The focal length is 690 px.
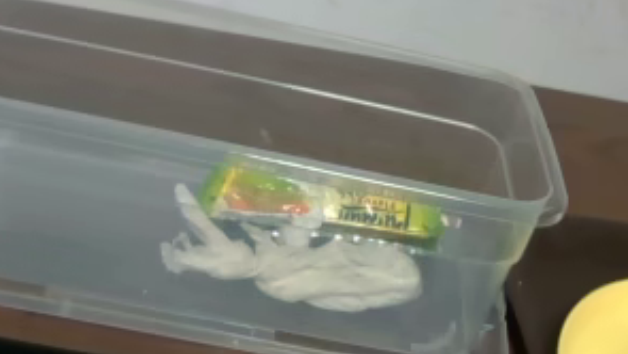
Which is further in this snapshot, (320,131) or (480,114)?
(320,131)

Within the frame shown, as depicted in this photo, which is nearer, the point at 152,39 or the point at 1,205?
the point at 1,205

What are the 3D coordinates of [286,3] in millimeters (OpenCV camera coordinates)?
(-22, -144, 584)

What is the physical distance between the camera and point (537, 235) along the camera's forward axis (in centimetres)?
41.1

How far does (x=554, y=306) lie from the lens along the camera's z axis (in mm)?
363

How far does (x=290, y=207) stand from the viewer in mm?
272

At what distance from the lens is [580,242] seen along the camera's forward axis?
0.41 metres

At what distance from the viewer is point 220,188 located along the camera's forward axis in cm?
27.0

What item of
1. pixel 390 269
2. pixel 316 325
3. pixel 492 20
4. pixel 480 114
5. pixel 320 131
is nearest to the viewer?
pixel 390 269

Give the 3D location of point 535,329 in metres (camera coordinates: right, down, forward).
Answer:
(0.114, 0.078, 0.344)

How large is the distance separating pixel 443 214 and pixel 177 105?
7.53 inches

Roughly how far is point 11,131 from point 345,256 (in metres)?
0.14

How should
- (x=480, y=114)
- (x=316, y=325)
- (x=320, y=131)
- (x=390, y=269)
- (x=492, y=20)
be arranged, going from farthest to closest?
1. (x=492, y=20)
2. (x=320, y=131)
3. (x=480, y=114)
4. (x=316, y=325)
5. (x=390, y=269)

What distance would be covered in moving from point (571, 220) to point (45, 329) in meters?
0.30

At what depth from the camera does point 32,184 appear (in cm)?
28.4

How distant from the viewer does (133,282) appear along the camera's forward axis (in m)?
0.31

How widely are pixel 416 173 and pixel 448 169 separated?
1.9 centimetres

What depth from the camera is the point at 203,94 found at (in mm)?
391

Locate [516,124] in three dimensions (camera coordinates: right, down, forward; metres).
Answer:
(0.100, -0.026, 0.336)

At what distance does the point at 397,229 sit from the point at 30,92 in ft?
0.79

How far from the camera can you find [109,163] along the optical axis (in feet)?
0.89

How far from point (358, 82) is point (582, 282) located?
0.17 meters
